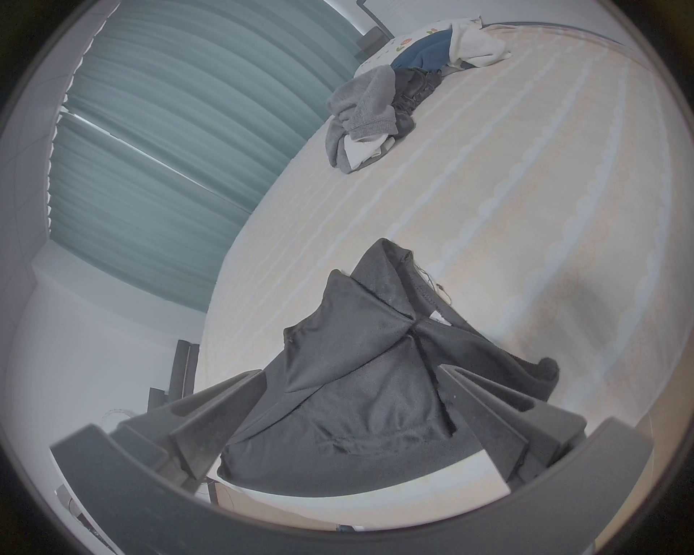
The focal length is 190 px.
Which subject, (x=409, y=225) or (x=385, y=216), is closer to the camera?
(x=409, y=225)

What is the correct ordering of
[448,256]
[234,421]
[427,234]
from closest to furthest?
[234,421]
[448,256]
[427,234]

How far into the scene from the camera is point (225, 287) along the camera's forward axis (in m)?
0.886

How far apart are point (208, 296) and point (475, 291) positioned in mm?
2554

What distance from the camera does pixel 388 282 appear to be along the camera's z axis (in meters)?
0.178

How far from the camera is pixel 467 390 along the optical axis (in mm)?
61

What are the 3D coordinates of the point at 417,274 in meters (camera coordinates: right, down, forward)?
(0.069, -0.003, 0.177)

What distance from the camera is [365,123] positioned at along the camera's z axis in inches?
10.33

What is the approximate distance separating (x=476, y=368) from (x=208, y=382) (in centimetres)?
86.2

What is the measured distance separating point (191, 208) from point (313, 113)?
1.239 meters

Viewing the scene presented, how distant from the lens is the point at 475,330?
0.125m

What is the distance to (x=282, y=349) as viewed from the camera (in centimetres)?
29.2

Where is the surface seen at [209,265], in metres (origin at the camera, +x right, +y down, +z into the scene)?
(-1.431, -0.126, 1.677)

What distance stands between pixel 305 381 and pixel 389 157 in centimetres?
36.9

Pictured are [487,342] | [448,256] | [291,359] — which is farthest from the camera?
[291,359]

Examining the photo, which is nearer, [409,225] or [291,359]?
[409,225]

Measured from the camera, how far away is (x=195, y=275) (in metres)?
1.704

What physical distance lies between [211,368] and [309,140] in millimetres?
1289

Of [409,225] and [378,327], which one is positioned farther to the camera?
[409,225]

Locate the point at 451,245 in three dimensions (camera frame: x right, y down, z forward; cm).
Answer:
(10.1, -3.1, 16.5)

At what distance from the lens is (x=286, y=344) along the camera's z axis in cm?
25.3

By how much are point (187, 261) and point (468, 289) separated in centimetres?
224.7

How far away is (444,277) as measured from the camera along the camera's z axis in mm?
159
